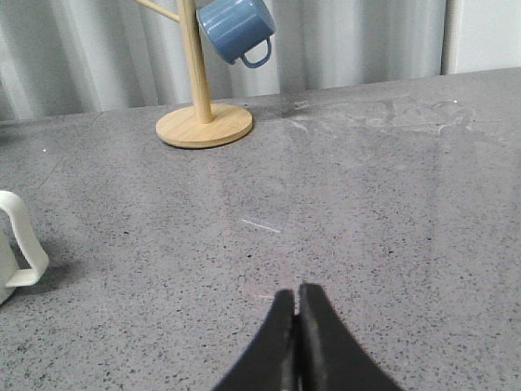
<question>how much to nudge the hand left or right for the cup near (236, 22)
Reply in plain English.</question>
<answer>Something like 2.6 in left.</answer>
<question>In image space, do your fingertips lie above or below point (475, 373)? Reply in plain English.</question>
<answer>In the image, the fingertips are above point (475, 373).</answer>
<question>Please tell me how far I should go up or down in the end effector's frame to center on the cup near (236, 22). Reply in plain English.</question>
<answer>Just 3.0 in up.</answer>
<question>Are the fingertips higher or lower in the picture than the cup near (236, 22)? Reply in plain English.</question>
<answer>The fingertips are lower in the picture.</answer>
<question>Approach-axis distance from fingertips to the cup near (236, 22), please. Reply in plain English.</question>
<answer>17.3 in ahead.</answer>
